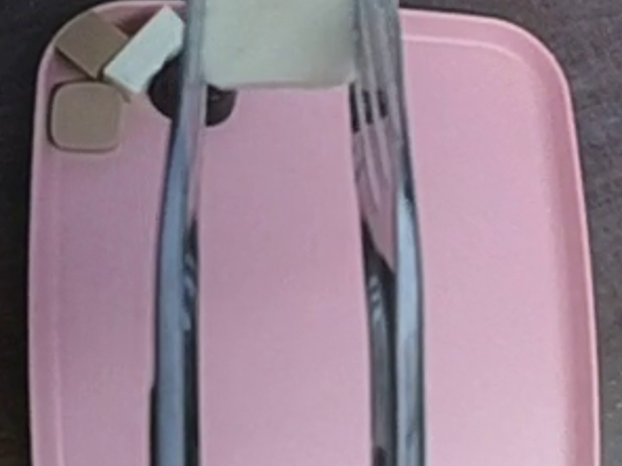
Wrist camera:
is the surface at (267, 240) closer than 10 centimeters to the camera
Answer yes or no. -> No.
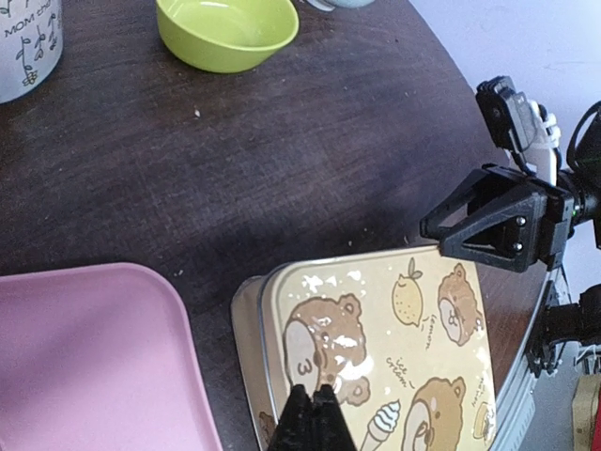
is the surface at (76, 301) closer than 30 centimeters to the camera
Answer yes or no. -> Yes.
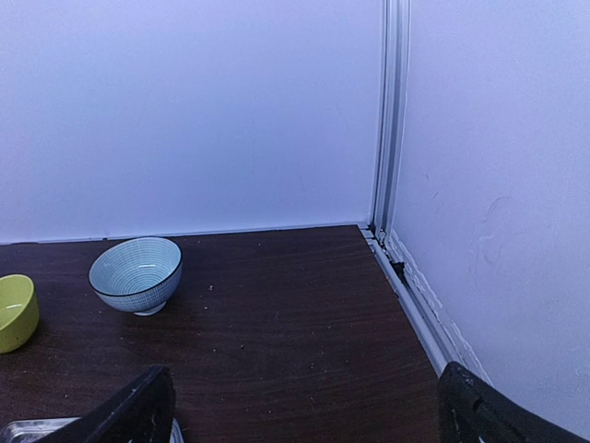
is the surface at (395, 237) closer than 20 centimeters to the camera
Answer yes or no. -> No.
